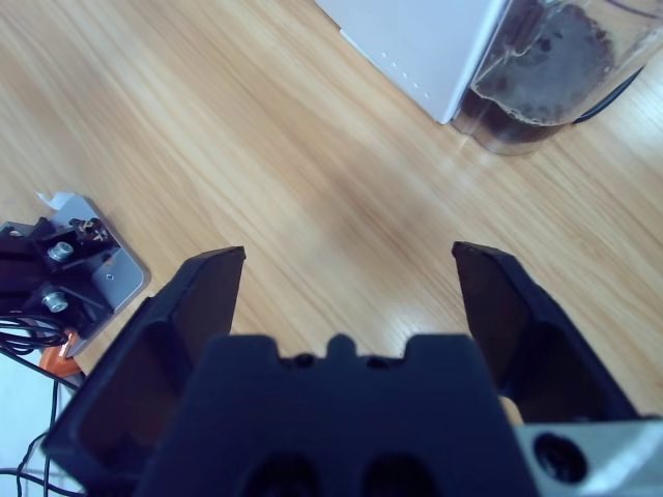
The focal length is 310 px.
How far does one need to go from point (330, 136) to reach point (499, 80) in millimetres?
131

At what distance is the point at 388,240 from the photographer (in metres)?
0.25

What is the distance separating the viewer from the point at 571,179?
0.788ft

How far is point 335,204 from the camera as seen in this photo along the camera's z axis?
10.20 inches

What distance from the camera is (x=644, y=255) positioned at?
0.23 metres

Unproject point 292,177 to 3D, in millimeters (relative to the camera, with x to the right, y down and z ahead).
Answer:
(-41, -74, 264)

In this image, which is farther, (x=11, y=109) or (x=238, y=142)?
(x=11, y=109)

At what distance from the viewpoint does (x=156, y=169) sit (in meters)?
0.28

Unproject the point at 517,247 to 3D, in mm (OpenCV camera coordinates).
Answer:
(140, -12, 242)

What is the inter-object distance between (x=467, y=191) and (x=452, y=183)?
14mm

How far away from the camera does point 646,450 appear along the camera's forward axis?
4.5 cm

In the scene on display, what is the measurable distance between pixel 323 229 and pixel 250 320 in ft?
0.33

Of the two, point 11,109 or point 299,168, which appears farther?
point 11,109

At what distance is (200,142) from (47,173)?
160 mm

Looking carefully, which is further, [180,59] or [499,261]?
[180,59]

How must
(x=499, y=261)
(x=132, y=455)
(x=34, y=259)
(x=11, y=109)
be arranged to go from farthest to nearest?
(x=11, y=109)
(x=34, y=259)
(x=499, y=261)
(x=132, y=455)

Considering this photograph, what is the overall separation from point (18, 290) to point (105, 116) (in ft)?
0.57

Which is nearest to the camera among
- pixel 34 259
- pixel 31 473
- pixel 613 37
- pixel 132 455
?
pixel 132 455

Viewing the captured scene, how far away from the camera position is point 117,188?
0.28 metres

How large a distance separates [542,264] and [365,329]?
0.485 feet

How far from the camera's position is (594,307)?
234 millimetres

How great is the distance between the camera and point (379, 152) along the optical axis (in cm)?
25.7

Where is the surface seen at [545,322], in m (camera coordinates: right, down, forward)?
(0.049, 0.014, 0.074)
